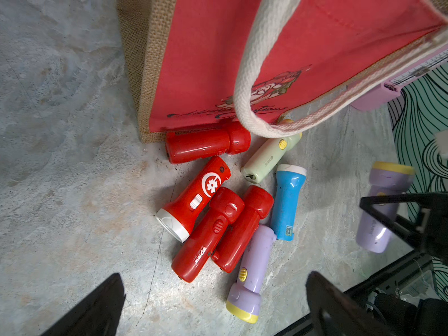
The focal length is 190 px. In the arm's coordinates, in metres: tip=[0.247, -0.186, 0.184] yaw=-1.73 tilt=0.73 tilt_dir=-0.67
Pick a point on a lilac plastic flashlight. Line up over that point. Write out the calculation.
Lilac plastic flashlight: pixel (243, 305)
Where the gripper would land: (162, 230)
Gap right in the image ≈ 0.102 m
Gap up in the image ≈ -0.090 m
Image right, in the arm's axes = (cos(yaw), sin(yaw)) = (cos(-1.73), sin(-1.73)) = (-0.159, -0.987)
Image up, in the arm's axes = (-sin(yaw), cos(yaw)) = (0.987, -0.159)
Move = gap right × image right + gap up × image up = 0.102 × (-0.159, -0.987) + (-0.090) × (0.987, -0.159) = (-0.105, -0.086) m
Target = tip + move = (0.247, -0.186) + (-0.105, -0.086) = (0.142, -0.272) m
Length of the move = √((-0.105)² + (-0.086)²) = 0.136 m
Lined up to begin with (within 0.02 m)? 0.136 ≥ 0.02, so no
